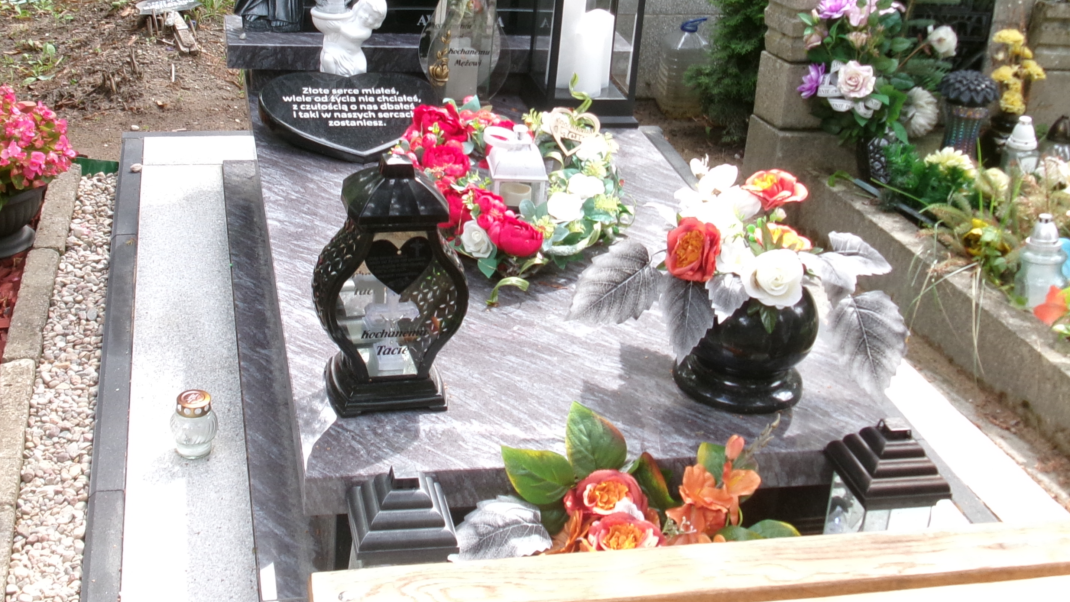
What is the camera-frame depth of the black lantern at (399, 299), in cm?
200.7
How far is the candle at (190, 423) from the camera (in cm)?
237.9
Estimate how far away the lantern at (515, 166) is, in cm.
277.8
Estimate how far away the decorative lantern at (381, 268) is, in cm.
200.7
